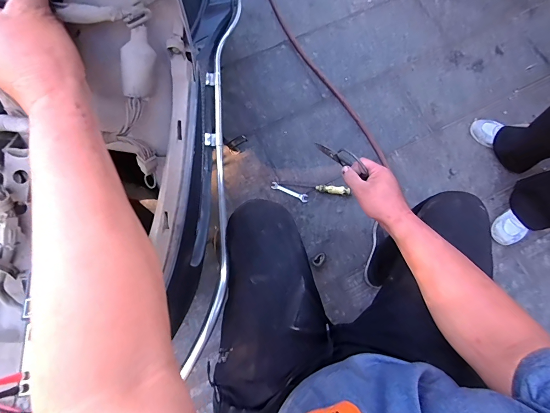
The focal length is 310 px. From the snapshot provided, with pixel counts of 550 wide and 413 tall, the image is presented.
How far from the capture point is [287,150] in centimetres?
113.3

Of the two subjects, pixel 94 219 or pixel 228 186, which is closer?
pixel 94 219

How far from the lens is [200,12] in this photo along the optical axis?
0.851 metres

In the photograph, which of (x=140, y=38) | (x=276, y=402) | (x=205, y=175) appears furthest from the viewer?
(x=205, y=175)

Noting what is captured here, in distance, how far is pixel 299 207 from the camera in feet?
3.559

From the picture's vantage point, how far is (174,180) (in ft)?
1.237

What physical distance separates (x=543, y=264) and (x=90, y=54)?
1438 millimetres

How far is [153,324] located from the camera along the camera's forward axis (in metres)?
0.257

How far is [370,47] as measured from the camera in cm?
125.1

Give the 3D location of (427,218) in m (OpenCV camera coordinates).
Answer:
(0.278, 0.021, 0.557)

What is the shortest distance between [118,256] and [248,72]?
3.683 ft

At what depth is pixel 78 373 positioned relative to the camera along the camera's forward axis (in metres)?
0.206

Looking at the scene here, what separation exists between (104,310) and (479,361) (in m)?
0.475

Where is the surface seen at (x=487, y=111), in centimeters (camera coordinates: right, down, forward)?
(86.7, -38.8, 123.1)

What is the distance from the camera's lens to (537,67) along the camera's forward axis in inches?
52.24

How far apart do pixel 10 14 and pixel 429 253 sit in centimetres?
55.5

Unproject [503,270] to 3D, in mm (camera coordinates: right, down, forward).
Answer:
(809, 226, 1084)

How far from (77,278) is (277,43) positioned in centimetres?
126.8

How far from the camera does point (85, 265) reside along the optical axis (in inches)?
9.06

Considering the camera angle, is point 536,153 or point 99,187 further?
point 536,153

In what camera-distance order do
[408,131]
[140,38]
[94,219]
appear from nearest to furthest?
[94,219]
[140,38]
[408,131]

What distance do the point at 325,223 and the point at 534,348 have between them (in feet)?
2.344
